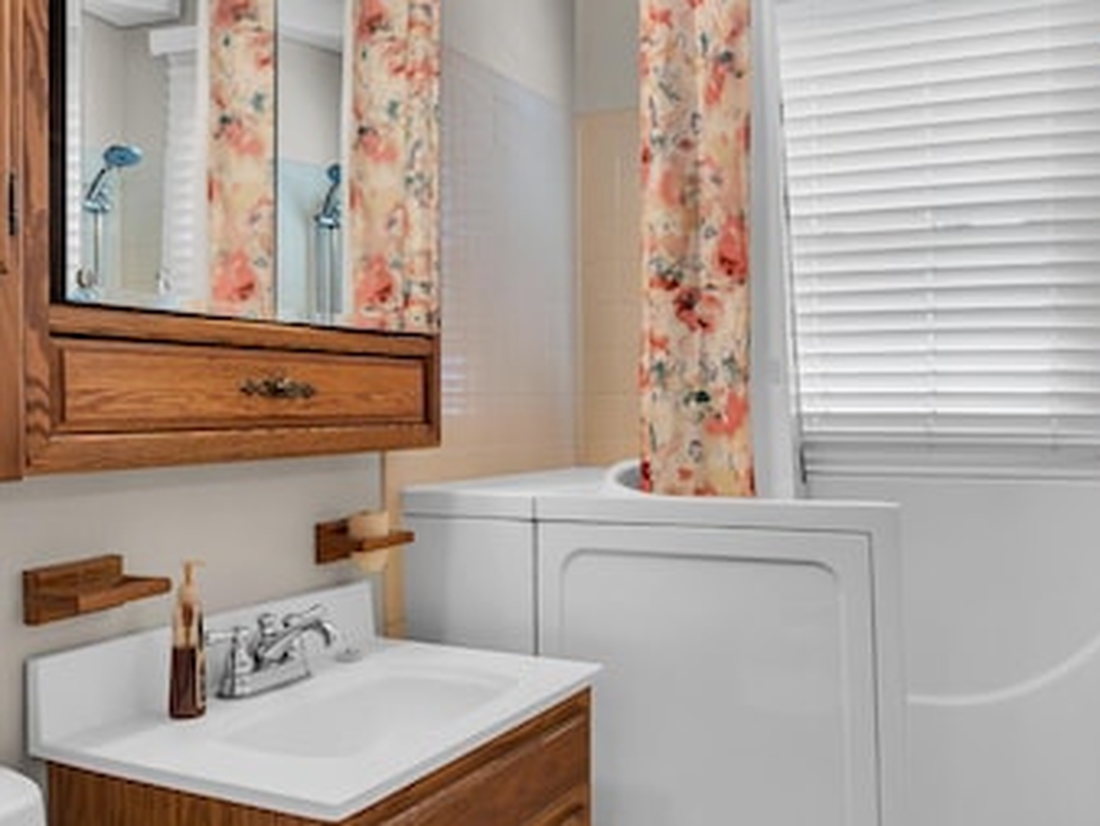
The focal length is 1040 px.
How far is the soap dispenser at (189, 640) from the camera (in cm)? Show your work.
Endpoints: (187, 561), (186, 720)
Real span ≈ 21.7 cm
Apparent span = √((187 − 186)² + (720 − 561)²) = 159 px
Distance = focal length × real span / apparent span = 1040 × 21.7 / 159 = 141.9 cm
